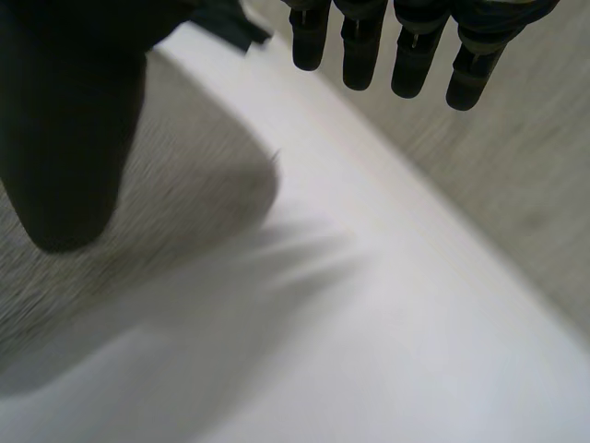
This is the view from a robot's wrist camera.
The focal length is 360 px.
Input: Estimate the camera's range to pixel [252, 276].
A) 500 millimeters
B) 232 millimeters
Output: B
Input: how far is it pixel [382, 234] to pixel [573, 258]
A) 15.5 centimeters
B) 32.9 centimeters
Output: B
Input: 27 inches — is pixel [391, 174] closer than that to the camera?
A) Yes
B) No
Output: A
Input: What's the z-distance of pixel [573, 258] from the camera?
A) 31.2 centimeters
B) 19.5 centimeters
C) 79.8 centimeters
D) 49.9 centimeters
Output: D
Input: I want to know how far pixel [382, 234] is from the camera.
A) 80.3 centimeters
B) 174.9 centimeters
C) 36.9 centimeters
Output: C
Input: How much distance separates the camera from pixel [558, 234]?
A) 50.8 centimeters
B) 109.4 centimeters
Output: A
